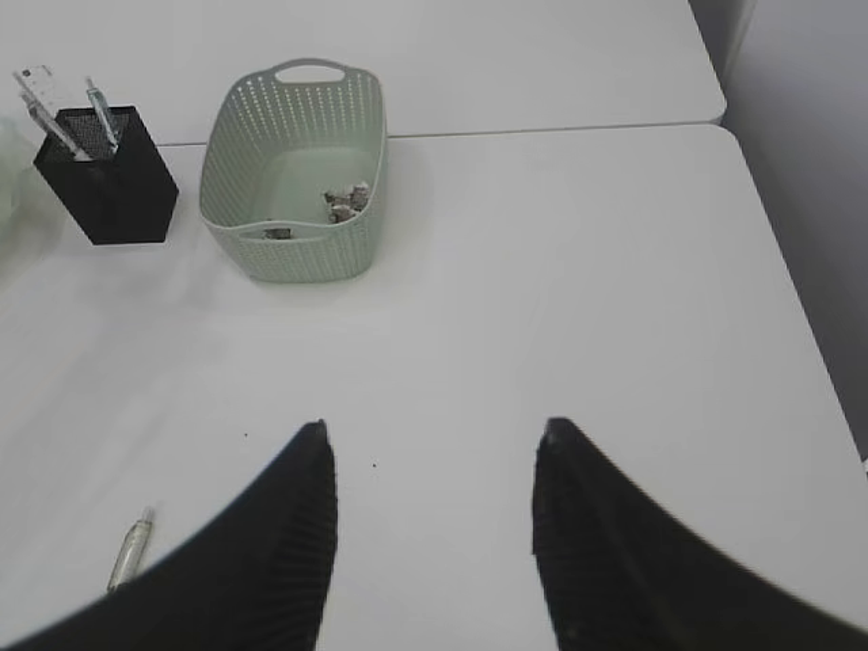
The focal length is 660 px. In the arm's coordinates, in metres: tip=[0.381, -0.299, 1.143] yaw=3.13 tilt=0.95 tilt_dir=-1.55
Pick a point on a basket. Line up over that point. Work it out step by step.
Basket: at (292, 239)
Where the gripper would land: (452, 616)
Gap right in the picture ≈ -0.122 m
Gap up in the picture ≈ 0.280 m
Picture right, in the arm's axes = (cos(yaw), sin(yaw)) = (cos(3.13), sin(3.13)) = (-1.000, 0.012)
Picture up, in the arm's axes = (-sin(yaw), cos(yaw)) = (-0.012, -1.000)
Move = gap right * picture right + gap up * picture up = -0.122 * (-1.000, 0.012) + 0.280 * (-0.012, -1.000) = (0.119, -0.281) m
Goal = tip + move = (0.381, -0.299) + (0.119, -0.281) = (0.500, -0.580) m
Distance to move = sqrt(0.119^2 + (-0.281)^2) = 0.305 m
Lined up before the move (within 0.02 m)? 0.305 >= 0.02, so no
